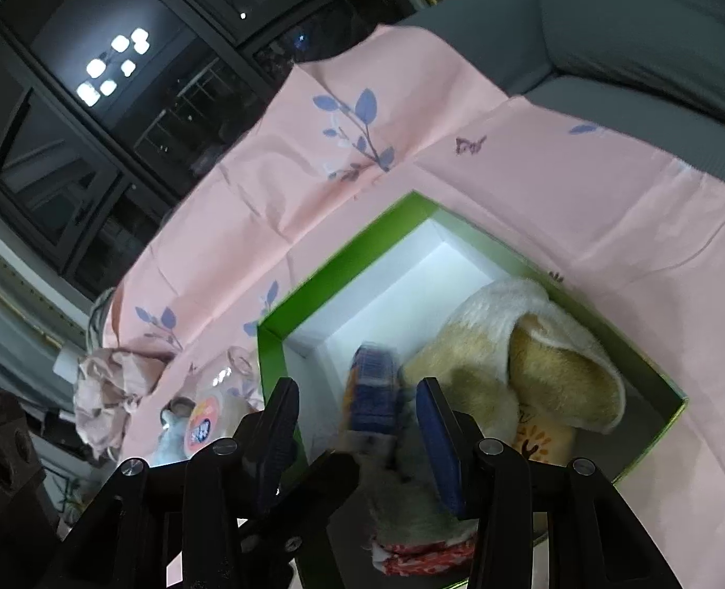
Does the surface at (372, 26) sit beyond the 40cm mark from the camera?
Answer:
yes
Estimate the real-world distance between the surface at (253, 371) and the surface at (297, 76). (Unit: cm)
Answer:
49.3cm
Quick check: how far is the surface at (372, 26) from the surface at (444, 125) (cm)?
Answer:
92.0cm
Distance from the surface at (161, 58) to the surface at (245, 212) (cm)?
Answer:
93.6cm
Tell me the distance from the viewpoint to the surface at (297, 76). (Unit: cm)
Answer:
47.6cm
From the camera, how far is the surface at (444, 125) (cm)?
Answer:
49.0cm
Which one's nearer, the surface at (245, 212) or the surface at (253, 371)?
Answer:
the surface at (253, 371)
